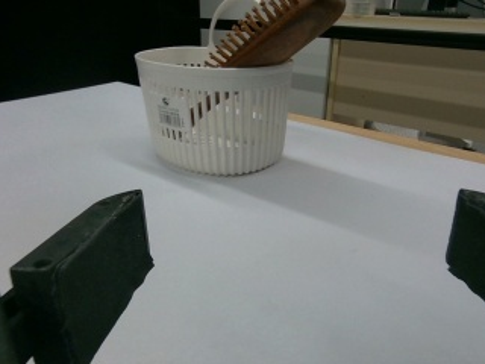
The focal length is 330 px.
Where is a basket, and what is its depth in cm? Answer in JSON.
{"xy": [217, 108], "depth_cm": 27.9}
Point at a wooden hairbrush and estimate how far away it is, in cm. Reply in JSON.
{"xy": [282, 25], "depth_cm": 23.7}
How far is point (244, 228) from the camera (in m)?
0.24
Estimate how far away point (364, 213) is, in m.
0.27
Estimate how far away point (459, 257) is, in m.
0.09
